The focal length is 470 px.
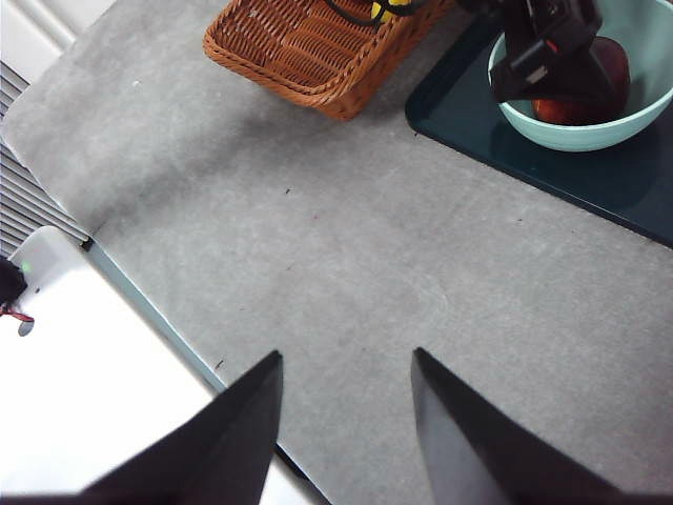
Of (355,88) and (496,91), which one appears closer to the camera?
(496,91)

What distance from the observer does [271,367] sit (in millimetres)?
109

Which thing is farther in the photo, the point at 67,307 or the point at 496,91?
the point at 67,307

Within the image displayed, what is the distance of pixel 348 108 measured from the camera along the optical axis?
41.4 centimetres

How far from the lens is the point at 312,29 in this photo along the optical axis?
1.610ft

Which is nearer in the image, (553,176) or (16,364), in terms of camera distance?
(553,176)

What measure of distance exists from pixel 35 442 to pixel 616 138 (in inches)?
19.58

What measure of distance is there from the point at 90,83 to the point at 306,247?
42.0cm

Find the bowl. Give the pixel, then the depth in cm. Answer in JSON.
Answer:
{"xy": [620, 128], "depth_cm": 28.3}

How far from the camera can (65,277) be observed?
0.470 metres

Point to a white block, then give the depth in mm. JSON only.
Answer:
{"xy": [96, 380], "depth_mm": 405}

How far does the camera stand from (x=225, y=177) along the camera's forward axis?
1.493ft

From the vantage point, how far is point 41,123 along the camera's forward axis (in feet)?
1.988

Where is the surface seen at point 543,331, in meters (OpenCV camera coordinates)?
(0.125, 0.051, 0.300)

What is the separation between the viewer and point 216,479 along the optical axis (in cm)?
7.7

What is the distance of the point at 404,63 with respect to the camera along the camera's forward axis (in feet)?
1.437

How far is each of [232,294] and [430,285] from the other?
0.164m

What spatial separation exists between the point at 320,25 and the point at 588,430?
43.3 centimetres

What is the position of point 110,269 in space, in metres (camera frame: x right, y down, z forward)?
(-0.227, 0.018, 0.462)
